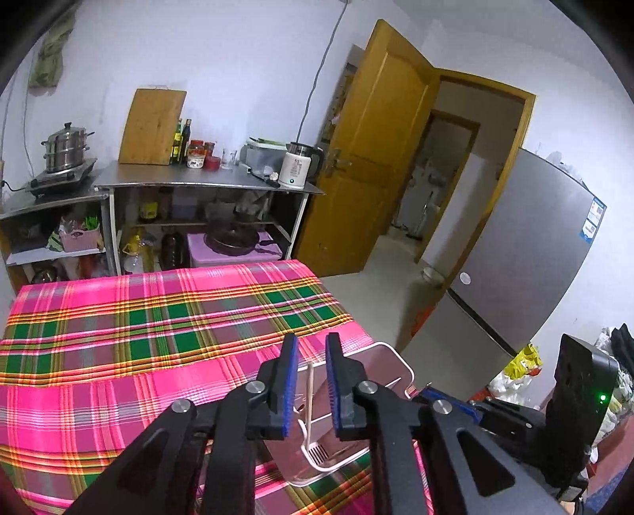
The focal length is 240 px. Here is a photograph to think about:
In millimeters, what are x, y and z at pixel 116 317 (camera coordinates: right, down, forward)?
(-348, 71, 319)

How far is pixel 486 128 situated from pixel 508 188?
83.06 inches

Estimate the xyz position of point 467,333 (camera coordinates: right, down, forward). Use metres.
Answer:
(0.721, 0.266, 0.960)

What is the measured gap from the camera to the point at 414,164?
10.075 feet

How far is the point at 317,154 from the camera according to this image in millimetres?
1189

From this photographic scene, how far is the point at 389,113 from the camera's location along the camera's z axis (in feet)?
4.288

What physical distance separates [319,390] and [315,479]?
0.430 feet

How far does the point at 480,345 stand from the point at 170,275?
120.9 cm

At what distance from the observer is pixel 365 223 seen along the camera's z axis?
1.871 meters

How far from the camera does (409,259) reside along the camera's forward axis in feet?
9.937

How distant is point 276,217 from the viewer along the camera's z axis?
163.4 centimetres

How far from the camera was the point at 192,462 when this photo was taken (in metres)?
0.048

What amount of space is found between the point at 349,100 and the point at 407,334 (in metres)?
1.645

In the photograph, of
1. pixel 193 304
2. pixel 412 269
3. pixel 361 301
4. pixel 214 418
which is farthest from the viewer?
pixel 412 269

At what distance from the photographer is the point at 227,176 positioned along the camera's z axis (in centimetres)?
112.1

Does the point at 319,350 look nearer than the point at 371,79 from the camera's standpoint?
Yes

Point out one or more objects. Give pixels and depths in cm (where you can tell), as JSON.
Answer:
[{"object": "wooden chopstick", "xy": [310, 390]}, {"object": "yellow door", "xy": [380, 159], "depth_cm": 153.2}]

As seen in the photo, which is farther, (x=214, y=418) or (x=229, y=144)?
(x=229, y=144)
